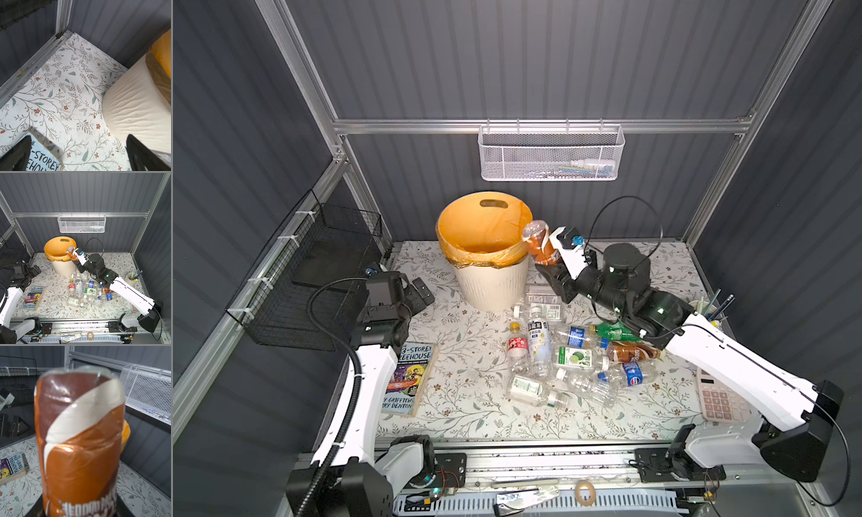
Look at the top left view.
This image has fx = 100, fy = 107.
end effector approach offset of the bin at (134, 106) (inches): 4.4
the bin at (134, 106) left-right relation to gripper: right
